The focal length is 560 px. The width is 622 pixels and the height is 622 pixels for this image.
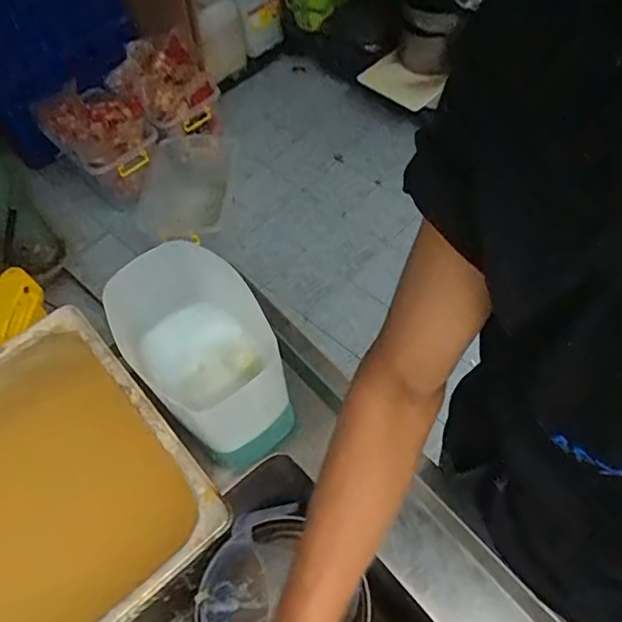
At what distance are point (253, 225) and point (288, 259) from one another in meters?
0.153

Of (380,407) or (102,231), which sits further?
(102,231)

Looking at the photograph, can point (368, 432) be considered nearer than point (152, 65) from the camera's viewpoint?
Yes

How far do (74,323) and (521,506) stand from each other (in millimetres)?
497

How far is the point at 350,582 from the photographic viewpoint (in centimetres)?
43.7

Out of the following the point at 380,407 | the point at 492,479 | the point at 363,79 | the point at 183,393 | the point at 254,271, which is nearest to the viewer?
the point at 380,407

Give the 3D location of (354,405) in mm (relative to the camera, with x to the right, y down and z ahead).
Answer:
(35, 75, 441)

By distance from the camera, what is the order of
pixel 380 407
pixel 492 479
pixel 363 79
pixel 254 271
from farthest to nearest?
pixel 363 79, pixel 254 271, pixel 492 479, pixel 380 407

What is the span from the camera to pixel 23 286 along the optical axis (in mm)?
1453

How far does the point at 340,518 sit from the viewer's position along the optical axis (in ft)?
1.439

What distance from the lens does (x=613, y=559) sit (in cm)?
42.0

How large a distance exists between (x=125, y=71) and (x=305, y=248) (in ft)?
2.630

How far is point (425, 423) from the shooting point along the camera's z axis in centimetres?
44.0

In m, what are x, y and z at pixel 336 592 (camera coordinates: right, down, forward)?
(0.020, 0.219, 0.432)

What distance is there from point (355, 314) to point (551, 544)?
125.2 centimetres

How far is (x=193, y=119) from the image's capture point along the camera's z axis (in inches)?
71.85

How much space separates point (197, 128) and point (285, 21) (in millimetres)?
748

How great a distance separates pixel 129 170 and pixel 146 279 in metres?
1.334

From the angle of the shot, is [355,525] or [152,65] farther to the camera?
[152,65]

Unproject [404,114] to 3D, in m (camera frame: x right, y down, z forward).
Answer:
(0.327, -0.683, 1.934)

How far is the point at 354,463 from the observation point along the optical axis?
1.443 ft

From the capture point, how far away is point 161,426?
55.7 centimetres

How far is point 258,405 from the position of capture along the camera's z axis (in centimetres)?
56.6
